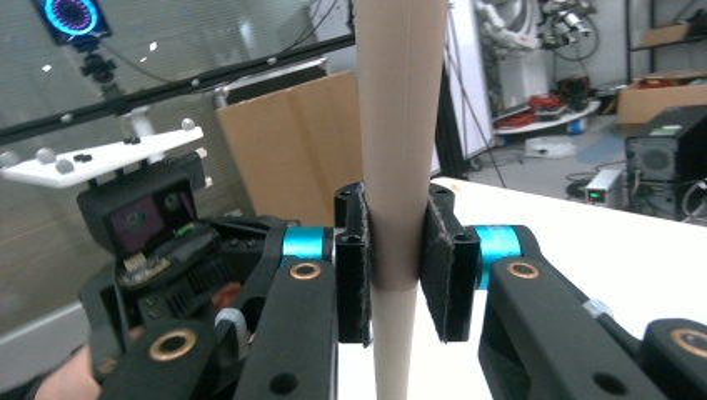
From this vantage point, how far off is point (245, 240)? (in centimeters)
19.3cm.
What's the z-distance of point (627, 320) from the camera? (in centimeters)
31.1cm.
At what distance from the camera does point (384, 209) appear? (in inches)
3.5in.
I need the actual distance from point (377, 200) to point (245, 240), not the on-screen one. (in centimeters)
12.5cm.
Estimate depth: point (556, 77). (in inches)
131.3in.
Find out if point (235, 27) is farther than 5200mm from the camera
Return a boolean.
False
